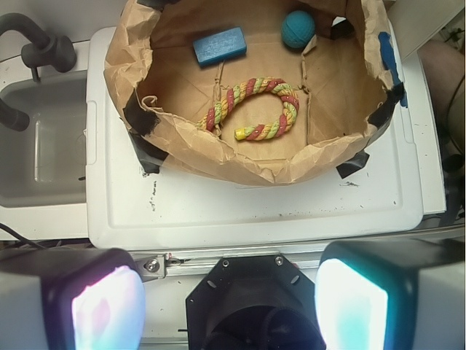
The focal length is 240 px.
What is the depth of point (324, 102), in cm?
28.3
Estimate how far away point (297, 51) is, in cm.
29.0
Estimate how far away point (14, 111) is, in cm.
30.8
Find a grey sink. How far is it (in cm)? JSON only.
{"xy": [37, 152], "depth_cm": 31.6}
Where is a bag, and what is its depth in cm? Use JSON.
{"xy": [219, 157], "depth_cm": 16.5}
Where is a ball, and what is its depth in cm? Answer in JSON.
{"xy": [298, 29], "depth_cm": 26.0}
